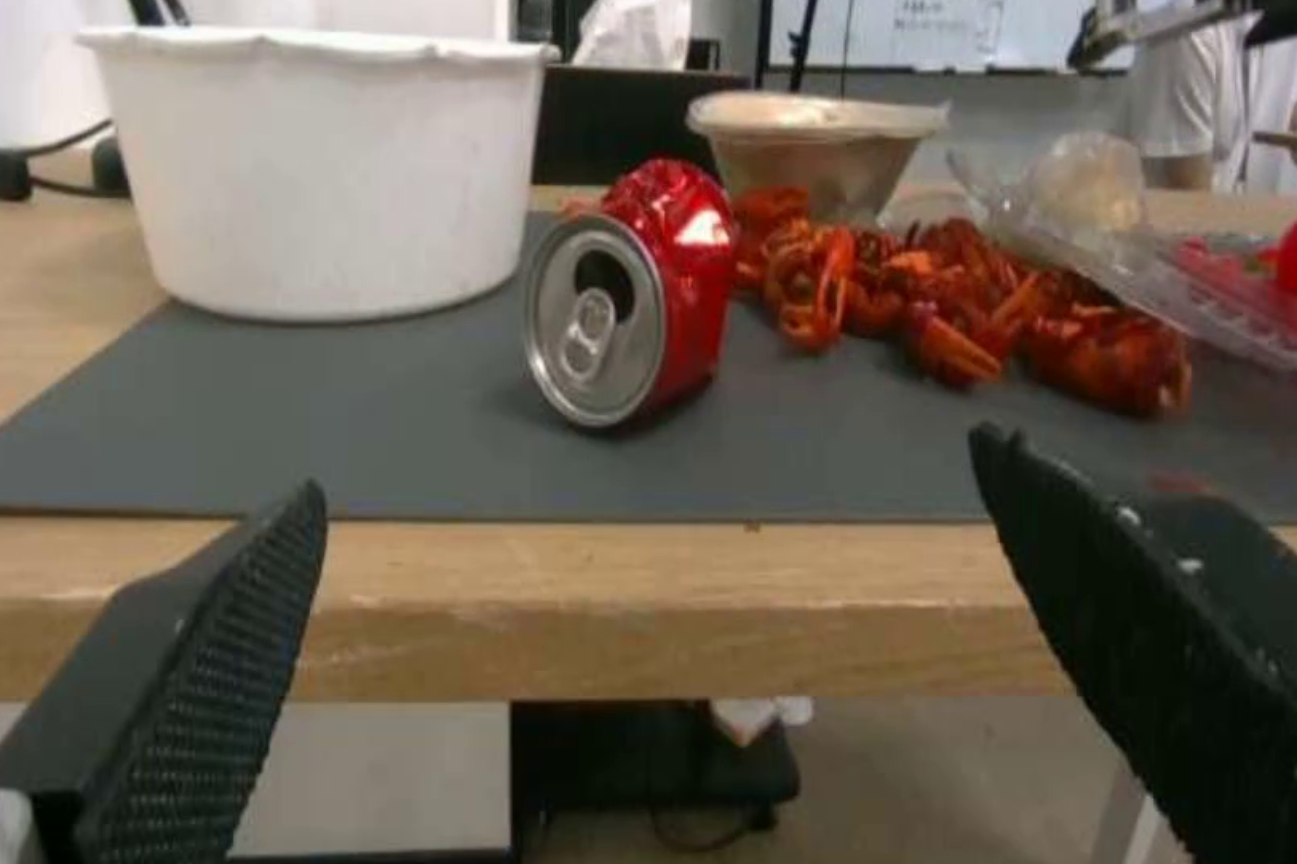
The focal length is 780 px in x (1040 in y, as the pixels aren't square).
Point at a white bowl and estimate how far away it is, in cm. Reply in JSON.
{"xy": [331, 176], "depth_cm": 31.7}
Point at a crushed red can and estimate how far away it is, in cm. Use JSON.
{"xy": [628, 288], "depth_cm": 25.1}
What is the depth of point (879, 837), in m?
1.186
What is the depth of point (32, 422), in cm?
25.2
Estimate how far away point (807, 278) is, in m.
0.358
